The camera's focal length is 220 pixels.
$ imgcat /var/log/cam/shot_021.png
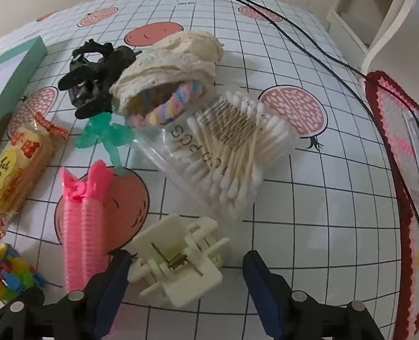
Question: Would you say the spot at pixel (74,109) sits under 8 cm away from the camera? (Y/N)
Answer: N

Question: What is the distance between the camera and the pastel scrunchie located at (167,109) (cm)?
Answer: 12.2

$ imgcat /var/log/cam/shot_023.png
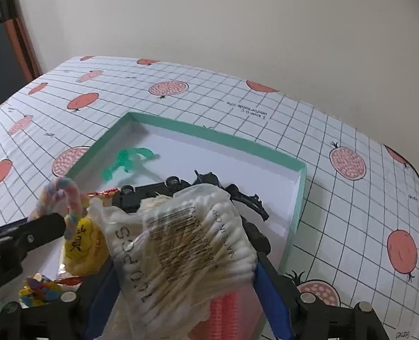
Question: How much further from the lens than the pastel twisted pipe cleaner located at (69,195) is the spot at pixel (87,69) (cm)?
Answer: 36.5

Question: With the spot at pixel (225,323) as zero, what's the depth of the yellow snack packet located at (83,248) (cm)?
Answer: 2.4

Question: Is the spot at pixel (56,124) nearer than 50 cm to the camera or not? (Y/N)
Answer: Y

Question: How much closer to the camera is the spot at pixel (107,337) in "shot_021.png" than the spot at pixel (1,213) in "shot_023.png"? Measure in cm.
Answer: 9.2

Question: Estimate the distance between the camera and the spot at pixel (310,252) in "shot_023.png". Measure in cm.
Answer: 18.2

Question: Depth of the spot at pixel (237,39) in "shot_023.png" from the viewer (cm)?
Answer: 38.9

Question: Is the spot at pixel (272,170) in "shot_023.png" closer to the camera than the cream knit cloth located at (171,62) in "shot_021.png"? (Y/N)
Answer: N

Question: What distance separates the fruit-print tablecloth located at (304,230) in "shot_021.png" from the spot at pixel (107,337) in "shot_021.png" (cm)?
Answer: 15.1

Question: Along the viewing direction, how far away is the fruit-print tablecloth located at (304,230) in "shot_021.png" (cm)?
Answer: 13.6

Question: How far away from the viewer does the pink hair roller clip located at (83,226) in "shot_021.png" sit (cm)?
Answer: 10.3

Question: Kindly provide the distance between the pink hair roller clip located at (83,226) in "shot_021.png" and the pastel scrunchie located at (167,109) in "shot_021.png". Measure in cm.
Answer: 8.3

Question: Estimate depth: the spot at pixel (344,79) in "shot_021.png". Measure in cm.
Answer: 21.5

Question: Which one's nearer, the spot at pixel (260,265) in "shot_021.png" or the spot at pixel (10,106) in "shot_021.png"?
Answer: spot at pixel (260,265) in "shot_021.png"

